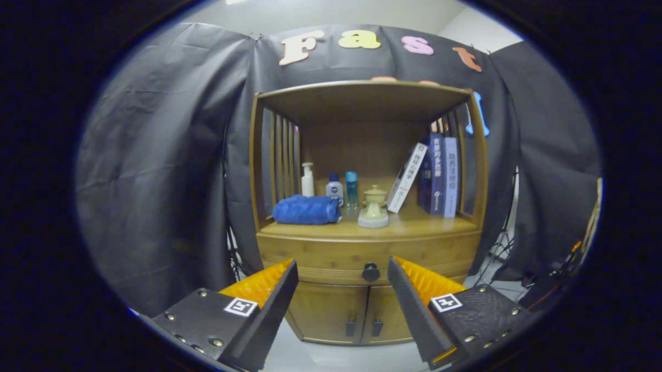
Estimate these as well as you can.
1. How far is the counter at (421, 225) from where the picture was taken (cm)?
39.0 cm
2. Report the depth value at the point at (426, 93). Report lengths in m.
0.348 m
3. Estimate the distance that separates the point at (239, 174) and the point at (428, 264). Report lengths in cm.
82.1 cm
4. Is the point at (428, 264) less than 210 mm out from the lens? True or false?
false
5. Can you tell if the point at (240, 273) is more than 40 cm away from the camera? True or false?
true
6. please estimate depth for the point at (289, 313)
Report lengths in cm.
42.2 cm
